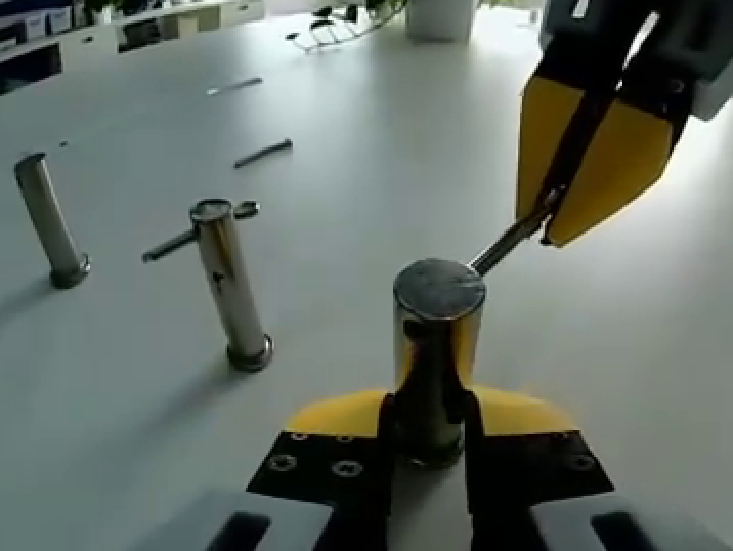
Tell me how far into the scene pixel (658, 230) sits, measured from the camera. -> The camera is 21.7 cm from pixel (658, 230).
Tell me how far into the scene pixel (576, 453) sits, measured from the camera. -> The camera is 7.6 cm from pixel (576, 453).
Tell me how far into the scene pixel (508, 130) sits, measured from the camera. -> The camera is 34.2 cm from pixel (508, 130).
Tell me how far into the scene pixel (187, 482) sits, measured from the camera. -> The camera is 11.9 cm from pixel (187, 482).
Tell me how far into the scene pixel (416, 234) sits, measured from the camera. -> The camera is 22.1 cm from pixel (416, 234).
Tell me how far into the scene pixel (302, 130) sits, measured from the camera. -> The camera is 34.2 cm from pixel (302, 130).
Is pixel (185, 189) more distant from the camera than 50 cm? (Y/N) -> N
